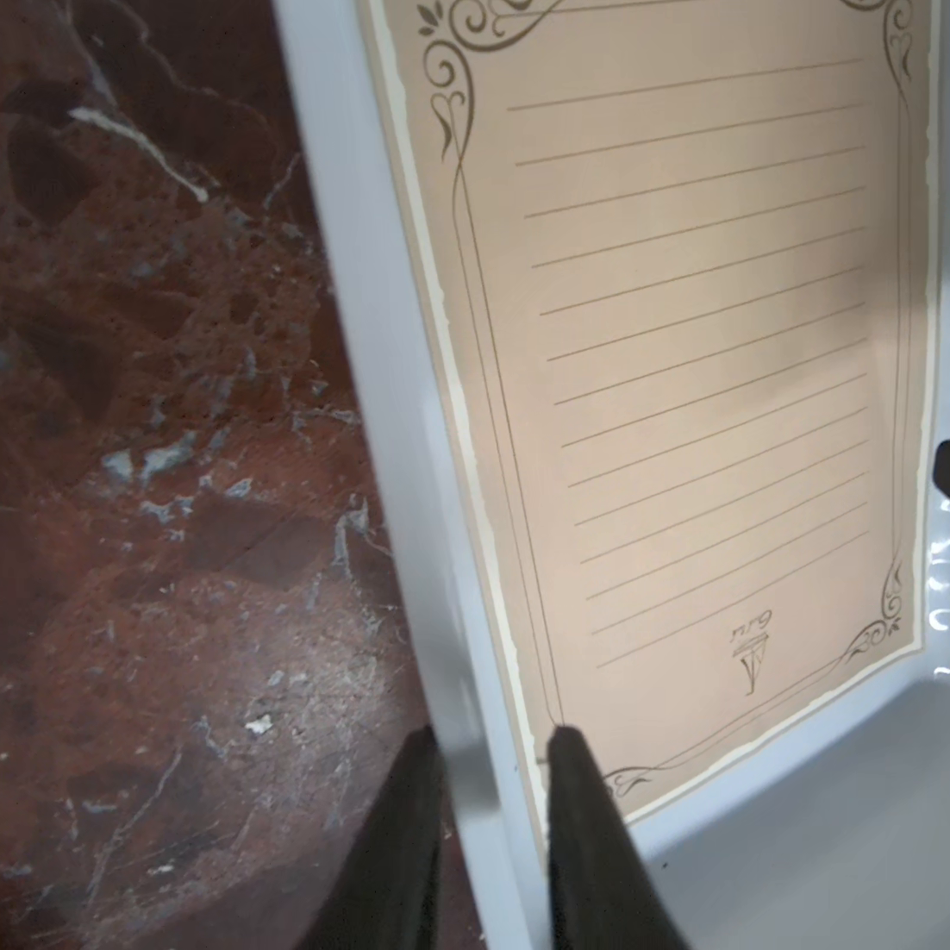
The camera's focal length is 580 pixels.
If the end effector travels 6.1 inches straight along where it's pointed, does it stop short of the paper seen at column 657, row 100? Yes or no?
no
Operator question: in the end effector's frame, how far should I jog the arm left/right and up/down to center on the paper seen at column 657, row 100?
It's 4.4 centimeters to the right and 9.2 centimeters up.
